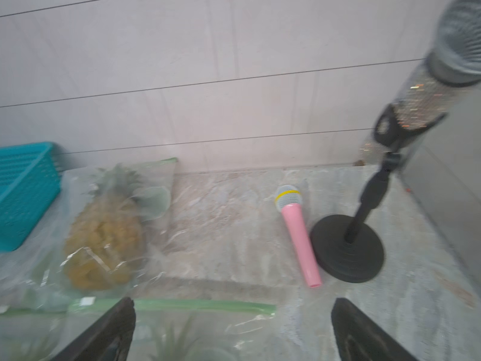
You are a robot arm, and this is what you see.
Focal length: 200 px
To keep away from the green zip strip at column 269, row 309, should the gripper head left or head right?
Left.

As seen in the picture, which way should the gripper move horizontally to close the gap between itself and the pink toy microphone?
Right.

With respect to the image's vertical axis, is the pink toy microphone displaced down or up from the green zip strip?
Up.

